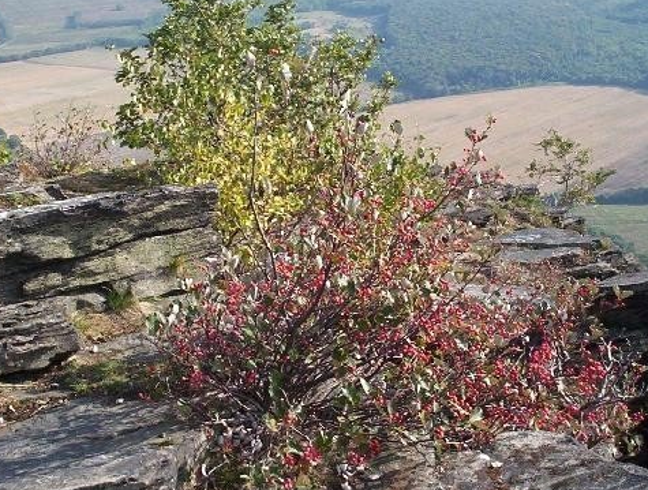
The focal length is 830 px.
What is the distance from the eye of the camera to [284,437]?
10439mm

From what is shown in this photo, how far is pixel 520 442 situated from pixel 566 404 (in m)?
1.42

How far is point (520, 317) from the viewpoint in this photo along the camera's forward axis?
514 inches

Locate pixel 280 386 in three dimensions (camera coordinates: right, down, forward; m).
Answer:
(-0.54, 1.78, 10.54)

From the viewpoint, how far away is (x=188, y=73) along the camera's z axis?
18.8 m

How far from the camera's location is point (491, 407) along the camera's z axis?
466 inches

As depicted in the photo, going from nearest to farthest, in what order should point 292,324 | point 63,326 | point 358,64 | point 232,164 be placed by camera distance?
point 292,324, point 63,326, point 232,164, point 358,64

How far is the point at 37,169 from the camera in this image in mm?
20739

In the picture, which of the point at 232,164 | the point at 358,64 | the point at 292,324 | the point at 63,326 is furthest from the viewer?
the point at 358,64

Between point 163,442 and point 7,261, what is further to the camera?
point 7,261

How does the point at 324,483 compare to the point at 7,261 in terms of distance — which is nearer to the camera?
the point at 324,483

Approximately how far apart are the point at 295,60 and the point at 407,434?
10084 millimetres

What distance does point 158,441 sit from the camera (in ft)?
34.9

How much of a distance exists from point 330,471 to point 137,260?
5.78 metres

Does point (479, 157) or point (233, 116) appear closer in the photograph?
point (479, 157)

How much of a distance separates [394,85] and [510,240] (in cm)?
597

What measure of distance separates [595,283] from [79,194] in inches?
456

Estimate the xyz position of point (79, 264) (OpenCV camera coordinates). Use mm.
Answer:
(-4181, 323, 14496)

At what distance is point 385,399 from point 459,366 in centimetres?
120

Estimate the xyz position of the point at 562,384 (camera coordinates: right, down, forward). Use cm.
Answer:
(352, 205, 1214)

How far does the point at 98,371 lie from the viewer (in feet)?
42.7

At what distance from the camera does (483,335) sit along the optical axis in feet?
39.3

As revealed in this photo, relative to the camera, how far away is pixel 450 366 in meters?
12.0
